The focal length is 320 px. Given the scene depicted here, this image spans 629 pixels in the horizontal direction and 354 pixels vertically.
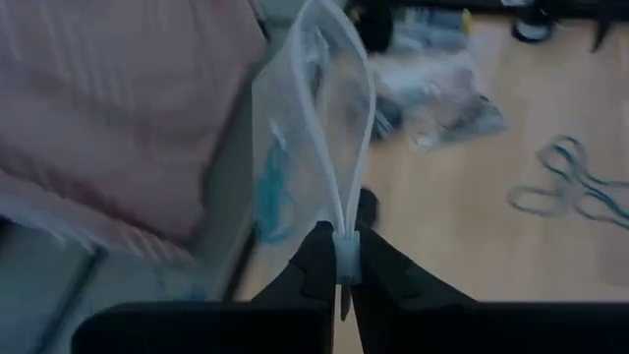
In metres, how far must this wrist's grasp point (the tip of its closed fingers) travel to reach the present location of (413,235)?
0.36

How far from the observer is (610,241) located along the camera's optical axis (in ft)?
1.31

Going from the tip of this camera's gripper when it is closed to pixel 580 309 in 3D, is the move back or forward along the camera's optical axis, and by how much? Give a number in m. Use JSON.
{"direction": "back", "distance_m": 0.074}

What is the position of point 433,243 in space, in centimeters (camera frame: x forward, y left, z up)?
(43.6, -16.1, -8.7)

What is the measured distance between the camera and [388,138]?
52.2cm

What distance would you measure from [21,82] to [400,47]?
2.589 ft

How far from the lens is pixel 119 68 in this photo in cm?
87.4

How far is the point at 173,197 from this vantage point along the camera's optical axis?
1.12 meters

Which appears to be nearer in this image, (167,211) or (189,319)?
(189,319)

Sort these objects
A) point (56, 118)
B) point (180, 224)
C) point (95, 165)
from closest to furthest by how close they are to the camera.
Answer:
point (56, 118)
point (95, 165)
point (180, 224)

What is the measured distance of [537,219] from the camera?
0.42 metres

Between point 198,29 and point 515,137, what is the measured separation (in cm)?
107.6

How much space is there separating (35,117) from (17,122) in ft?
0.13

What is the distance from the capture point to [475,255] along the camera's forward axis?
419 mm

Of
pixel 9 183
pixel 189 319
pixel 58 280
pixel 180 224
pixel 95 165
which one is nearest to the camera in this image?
pixel 189 319

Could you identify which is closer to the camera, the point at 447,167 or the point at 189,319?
the point at 189,319

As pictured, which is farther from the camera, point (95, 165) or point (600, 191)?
point (95, 165)

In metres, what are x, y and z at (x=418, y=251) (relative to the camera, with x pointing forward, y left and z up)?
(0.435, -0.139, -0.098)

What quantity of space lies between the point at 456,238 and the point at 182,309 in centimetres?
45.3

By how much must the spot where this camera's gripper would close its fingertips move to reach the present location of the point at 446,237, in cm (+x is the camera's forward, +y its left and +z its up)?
(32.7, -16.9, -6.0)

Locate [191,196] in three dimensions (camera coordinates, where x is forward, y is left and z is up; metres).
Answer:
(1.210, 0.478, -0.062)

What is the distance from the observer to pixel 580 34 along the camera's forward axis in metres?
0.55

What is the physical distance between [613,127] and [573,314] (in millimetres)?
600

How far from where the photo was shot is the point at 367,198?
0.45 metres

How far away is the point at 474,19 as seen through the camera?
0.61 meters

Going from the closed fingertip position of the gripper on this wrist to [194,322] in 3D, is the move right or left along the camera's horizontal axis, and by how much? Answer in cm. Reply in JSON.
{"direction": "left", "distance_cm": 2.4}

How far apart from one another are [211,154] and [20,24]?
0.76 m
